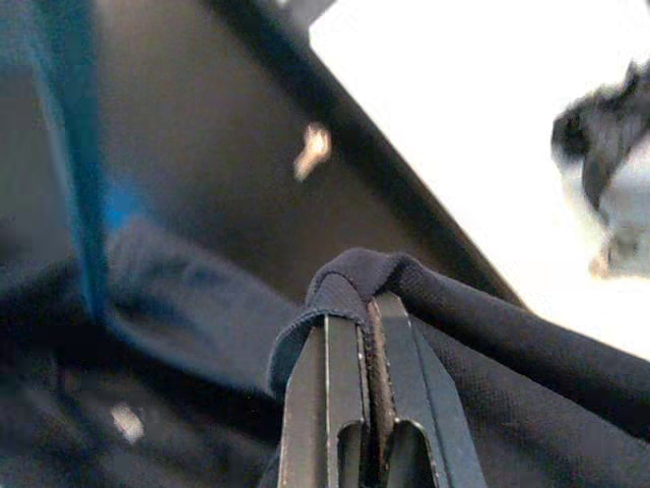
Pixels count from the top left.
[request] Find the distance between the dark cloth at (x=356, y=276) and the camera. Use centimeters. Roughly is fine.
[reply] around 11 centimeters
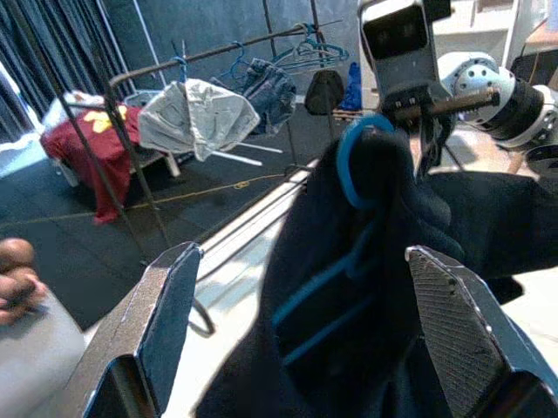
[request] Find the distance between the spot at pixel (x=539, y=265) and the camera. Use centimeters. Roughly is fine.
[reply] around 33 centimeters
